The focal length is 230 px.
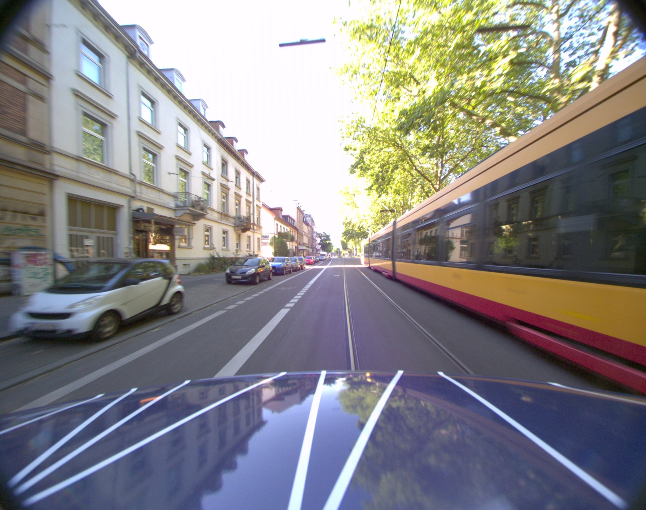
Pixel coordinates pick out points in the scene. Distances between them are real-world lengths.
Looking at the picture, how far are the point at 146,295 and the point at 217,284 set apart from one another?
7027 millimetres

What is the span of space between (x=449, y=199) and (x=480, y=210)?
1501 millimetres

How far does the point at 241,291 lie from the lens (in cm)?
1073

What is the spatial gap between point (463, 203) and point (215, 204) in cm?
1987

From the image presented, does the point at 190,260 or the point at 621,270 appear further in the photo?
the point at 190,260

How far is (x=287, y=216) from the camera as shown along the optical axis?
51233 millimetres

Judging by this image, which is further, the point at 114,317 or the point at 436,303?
the point at 436,303

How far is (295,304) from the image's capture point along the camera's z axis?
25.8ft

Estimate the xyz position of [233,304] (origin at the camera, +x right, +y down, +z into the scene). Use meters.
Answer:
(-3.28, 1.71, 8.23)

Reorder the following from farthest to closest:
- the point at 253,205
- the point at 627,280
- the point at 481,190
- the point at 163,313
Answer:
the point at 253,205 > the point at 163,313 > the point at 481,190 > the point at 627,280

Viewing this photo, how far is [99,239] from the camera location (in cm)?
1034

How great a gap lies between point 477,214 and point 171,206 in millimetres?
16596

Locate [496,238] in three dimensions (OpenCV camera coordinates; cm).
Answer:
(410, -45, 540)

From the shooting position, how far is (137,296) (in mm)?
5069

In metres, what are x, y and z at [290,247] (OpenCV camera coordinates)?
(-6.66, -1.94, 44.42)

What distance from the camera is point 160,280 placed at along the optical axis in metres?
5.86

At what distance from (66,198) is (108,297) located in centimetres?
799

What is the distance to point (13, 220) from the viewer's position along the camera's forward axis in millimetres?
7343

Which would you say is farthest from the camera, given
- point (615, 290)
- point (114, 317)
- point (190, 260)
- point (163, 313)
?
point (190, 260)

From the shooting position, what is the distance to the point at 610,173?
7.17 feet

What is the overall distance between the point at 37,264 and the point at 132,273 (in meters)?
5.83

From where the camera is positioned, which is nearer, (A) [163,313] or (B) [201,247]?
(A) [163,313]

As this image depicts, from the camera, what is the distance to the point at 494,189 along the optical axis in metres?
3.91
